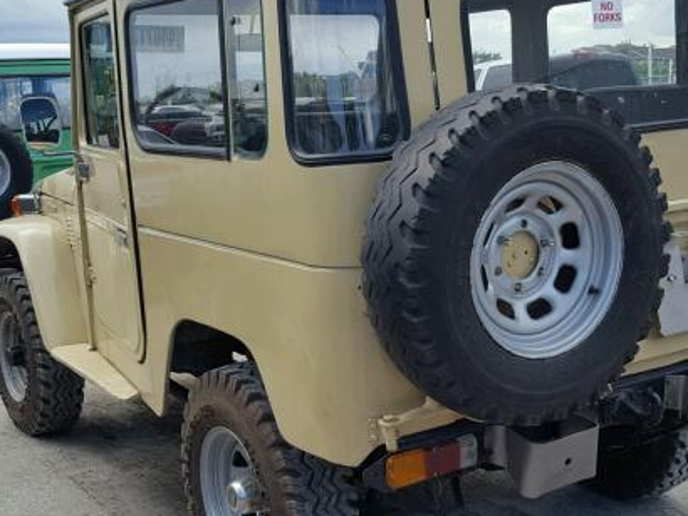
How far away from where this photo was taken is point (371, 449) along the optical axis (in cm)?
291

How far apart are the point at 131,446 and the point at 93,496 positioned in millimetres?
681

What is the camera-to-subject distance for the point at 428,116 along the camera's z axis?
9.60 feet

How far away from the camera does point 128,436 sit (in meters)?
5.49

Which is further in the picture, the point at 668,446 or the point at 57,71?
the point at 57,71

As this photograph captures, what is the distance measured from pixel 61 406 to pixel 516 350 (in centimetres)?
312

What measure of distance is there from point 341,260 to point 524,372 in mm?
581

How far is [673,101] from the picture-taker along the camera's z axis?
340 centimetres

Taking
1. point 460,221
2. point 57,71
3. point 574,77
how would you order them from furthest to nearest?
1. point 57,71
2. point 574,77
3. point 460,221

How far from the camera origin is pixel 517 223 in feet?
9.47

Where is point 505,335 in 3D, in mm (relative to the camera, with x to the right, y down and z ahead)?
(445, 215, 2838)

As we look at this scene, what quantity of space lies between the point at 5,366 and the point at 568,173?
3773 millimetres

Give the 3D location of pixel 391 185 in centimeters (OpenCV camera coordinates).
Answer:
(12, -19, 267)

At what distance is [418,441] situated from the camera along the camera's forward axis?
2.95m

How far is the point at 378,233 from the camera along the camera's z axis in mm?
2654

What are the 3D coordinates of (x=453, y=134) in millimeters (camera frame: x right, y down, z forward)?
(278, -312, 2620)

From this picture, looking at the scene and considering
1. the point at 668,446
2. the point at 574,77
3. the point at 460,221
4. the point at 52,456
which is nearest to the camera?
the point at 460,221

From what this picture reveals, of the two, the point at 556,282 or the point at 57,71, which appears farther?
the point at 57,71

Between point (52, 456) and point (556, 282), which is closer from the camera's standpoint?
point (556, 282)

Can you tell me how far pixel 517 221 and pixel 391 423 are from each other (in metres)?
0.66

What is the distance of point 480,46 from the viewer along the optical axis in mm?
3104

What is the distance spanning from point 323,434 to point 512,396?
0.55 m

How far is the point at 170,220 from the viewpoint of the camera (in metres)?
3.68
